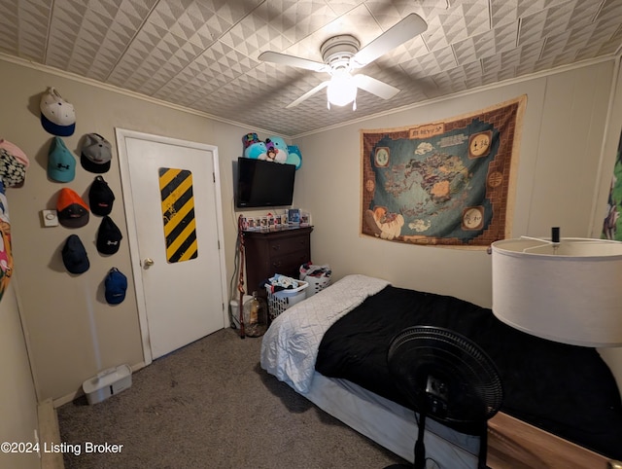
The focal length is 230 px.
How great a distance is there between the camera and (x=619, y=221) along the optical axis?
124cm

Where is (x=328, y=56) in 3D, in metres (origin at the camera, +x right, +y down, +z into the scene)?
(0.10, -1.06, 1.39)

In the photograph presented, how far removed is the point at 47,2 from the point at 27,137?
2.93ft

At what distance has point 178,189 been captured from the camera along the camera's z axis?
7.36ft

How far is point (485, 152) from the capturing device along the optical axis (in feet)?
6.36

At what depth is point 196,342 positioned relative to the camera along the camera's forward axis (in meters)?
2.49

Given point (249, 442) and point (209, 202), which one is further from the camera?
point (209, 202)

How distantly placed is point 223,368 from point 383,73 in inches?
109

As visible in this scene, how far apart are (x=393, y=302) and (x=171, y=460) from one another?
1881 millimetres

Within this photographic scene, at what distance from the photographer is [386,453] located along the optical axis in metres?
1.37

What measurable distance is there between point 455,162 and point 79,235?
313cm

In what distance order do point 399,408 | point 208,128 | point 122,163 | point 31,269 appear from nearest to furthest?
point 399,408, point 31,269, point 122,163, point 208,128

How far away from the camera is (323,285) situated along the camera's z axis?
281 cm

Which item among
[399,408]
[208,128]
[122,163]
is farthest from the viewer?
[208,128]

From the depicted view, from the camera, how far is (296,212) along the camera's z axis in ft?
10.6

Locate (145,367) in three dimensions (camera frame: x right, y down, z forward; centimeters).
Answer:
(-152, 122, 213)

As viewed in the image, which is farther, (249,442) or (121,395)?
(121,395)

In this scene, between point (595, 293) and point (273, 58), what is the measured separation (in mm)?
1537

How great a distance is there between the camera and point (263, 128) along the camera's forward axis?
2.92 m

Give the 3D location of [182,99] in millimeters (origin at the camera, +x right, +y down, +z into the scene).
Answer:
(-1157, -1209, 2078)

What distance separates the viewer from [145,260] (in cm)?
209

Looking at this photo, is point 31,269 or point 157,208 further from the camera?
point 157,208

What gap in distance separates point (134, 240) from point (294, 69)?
190cm
